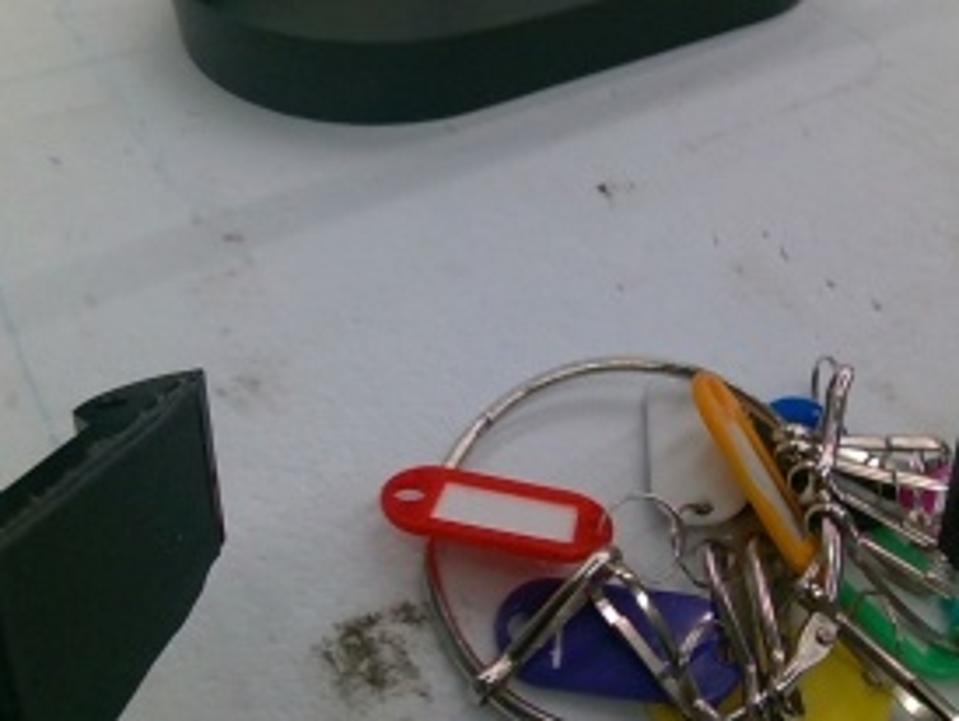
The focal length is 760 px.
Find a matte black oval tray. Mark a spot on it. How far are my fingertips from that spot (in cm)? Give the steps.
Where the fingertips would meet: pixel (573, 403), depth ≈ 11.2 cm
Matte black oval tray: pixel (404, 47), depth ≈ 23.8 cm
Forward = object depth - fingertip depth = 23.8 - 11.2 = 12.6 cm
Right of the fingertips ≈ -4.1 cm
Down from the fingertips ≈ -10.4 cm
Distance = √(forward² + right² + down²) = √(12.6² + (-4.1)² + (-10.4)²) = 16.8 cm
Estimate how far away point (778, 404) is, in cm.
19.0
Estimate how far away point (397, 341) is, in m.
0.198
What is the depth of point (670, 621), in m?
0.147
